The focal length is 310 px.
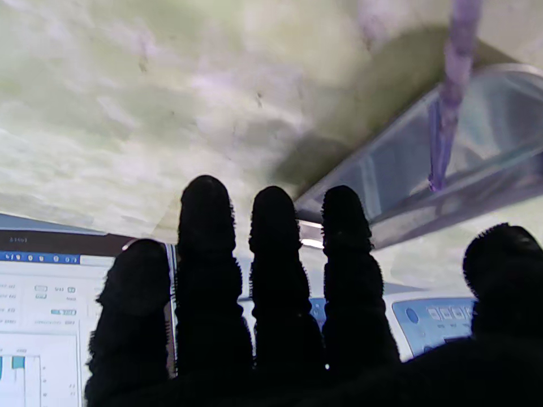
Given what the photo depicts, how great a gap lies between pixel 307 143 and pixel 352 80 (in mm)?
51

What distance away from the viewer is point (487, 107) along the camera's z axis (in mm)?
133

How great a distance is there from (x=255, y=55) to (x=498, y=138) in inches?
4.99

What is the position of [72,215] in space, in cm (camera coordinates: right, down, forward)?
(-22.2, 1.3, 35.3)

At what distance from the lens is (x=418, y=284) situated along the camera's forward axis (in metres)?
0.507

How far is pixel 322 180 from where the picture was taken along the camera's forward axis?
207 mm

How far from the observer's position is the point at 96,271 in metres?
0.455

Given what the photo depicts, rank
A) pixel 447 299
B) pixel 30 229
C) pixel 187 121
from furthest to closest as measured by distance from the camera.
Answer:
pixel 447 299, pixel 30 229, pixel 187 121

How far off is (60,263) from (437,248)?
0.493m

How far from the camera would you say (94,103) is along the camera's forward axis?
16.6 cm

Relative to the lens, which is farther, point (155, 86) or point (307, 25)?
point (155, 86)

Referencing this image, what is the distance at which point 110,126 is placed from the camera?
7.26 inches

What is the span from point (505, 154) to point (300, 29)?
13.1 centimetres

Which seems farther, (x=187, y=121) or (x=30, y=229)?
(x=30, y=229)

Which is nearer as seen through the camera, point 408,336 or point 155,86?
point 155,86

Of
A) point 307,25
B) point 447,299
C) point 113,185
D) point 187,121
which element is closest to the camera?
point 307,25

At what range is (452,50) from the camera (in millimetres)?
111

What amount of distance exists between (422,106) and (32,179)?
0.995 feet

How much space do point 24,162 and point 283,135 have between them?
0.681 ft

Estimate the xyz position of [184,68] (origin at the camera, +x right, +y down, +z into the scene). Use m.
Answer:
(-0.038, -0.059, 0.136)

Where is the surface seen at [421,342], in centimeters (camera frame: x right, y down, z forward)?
(27.6, 25.5, 55.3)

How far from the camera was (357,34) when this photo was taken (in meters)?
0.111

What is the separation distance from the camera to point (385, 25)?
0.351ft
